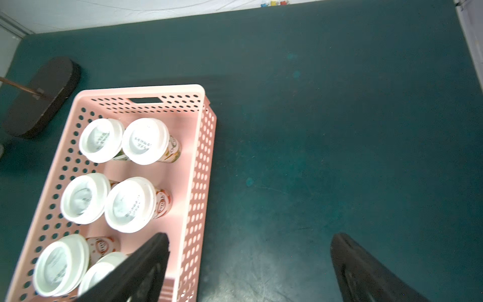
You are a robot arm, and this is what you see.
how far to the yogurt cups from the fingertips
25.1 cm
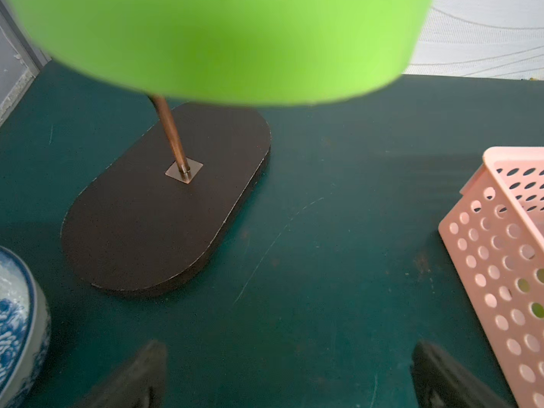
how far to the basket at <515, 243> from the fingertips
16.2 cm
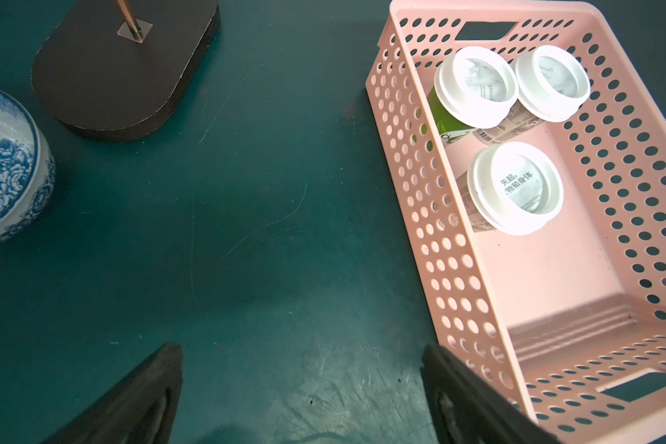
how far to the basket at <554, 279> from the fingertips
31.1 cm
